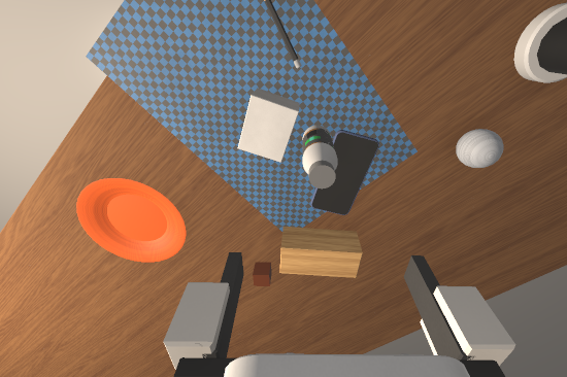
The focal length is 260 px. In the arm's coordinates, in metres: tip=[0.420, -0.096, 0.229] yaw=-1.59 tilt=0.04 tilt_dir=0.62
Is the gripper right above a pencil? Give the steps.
Pencil: at (280, 29)
Spot straight below the gripper: (310, 114)
Gap right in the image ≈ -0.043 m
Gap up in the image ≈ 0.108 m
Image right, in the arm's axes = (cos(yaw), sin(yaw)) = (cos(-1.59), sin(-1.59)) = (-0.019, -1.000)
Image up, in the arm's axes = (-sin(yaw), cos(yaw)) = (1.000, -0.019)
Move = gap right × image right + gap up × image up = -0.043 × (-0.019, -1.000) + 0.108 × (1.000, -0.019) = (0.109, 0.041) m
New position = tip + move = (0.420, -0.096) + (0.109, 0.041) = (0.529, -0.055) m
Distance to move = √(0.109² + 0.041²) = 0.116 m
Lined up (within 0.02 m)? 0.116 ≥ 0.02, so no
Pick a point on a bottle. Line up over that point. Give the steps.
Bottle: at (320, 157)
Spot straight below the gripper: (310, 114)
Gap right in the image ≈ 0.009 m
Gap up in the image ≈ -0.023 m
Image right, in the arm's axes = (cos(yaw), sin(yaw)) = (cos(-1.59), sin(-1.59)) = (-0.019, -1.000)
Image up, in the arm's axes = (-sin(yaw), cos(yaw)) = (1.000, -0.019)
Move = gap right × image right + gap up × image up = 0.009 × (-0.019, -1.000) + (-0.023) × (1.000, -0.019) = (-0.023, -0.009) m
New position = tip + move = (0.420, -0.096) + (-0.023, -0.009) = (0.397, -0.105) m
Distance to move = √((-0.023)² + (-0.009)²) = 0.025 m
Lined up already (within 0.02 m)? 0.025 ≥ 0.02, so no
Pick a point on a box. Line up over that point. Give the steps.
Box: at (268, 125)
Spot straight below the gripper: (310, 114)
Gap right in the image ≈ -0.056 m
Gap up in the image ≈ -0.003 m
Image right, in the arm's axes = (cos(yaw), sin(yaw)) = (cos(-1.59), sin(-1.59)) = (-0.019, -1.000)
Image up, in the arm's axes = (-sin(yaw), cos(yaw)) = (1.000, -0.019)
Move = gap right × image right + gap up × image up = -0.056 × (-0.019, -1.000) + (-0.003) × (1.000, -0.019) = (-0.002, 0.056) m
New position = tip + move = (0.420, -0.096) + (-0.002, 0.056) = (0.418, -0.040) m
Distance to move = √((-0.002)² + 0.056²) = 0.056 m
Lined up already (within 0.02 m)? 0.056 ≥ 0.02, so no
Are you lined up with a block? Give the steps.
Block: at (320, 252)
Spot straight below the gripper: (310, 114)
Gap right in the image ≈ 0.027 m
Gap up in the image ≈ -0.219 m
Image right, in the arm's axes = (cos(yaw), sin(yaw)) = (cos(-1.59), sin(-1.59)) = (-0.019, -1.000)
Image up, in the arm's axes = (-sin(yaw), cos(yaw)) = (1.000, -0.019)
Move = gap right × image right + gap up × image up = 0.027 × (-0.019, -1.000) + (-0.219) × (1.000, -0.019) = (-0.220, -0.023) m
New position = tip + move = (0.420, -0.096) + (-0.220, -0.023) = (0.200, -0.119) m
Distance to move = √((-0.220)² + (-0.023)²) = 0.221 m
Lined up (within 0.02 m)? 0.221 ≥ 0.02, so no
